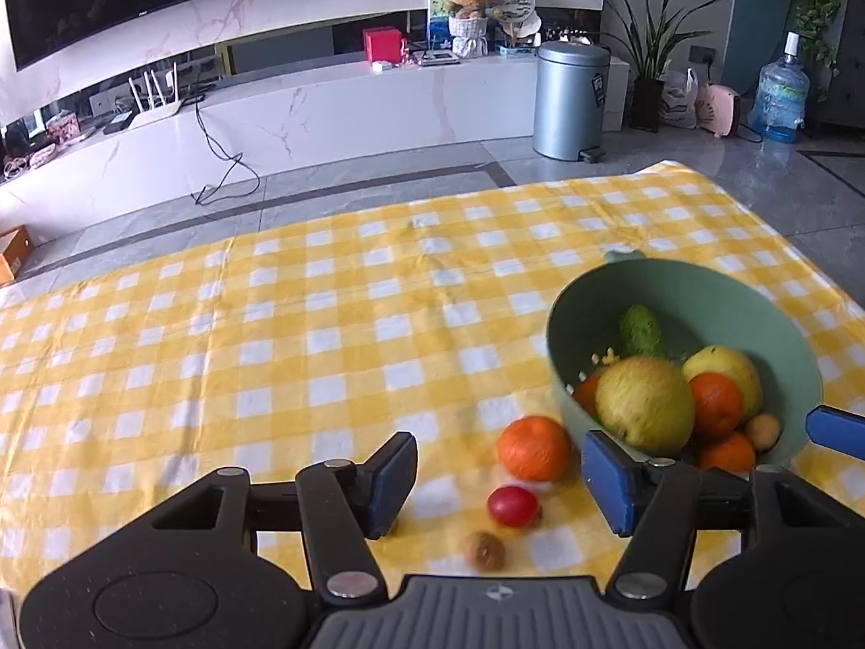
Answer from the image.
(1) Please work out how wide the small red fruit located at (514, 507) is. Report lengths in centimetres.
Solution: About 3.3 centimetres, judging by the image.
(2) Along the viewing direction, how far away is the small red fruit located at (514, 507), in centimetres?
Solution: 27.9 centimetres from the camera.
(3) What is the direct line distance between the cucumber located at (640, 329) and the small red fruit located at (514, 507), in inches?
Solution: Somewhere around 6.4 inches.
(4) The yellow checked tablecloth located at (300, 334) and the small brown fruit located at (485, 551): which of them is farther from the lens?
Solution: The yellow checked tablecloth is deeper.
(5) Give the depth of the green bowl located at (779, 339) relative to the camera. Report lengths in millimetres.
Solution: Around 326 millimetres.
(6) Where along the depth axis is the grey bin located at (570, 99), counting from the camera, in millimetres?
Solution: 1488 millimetres or so.
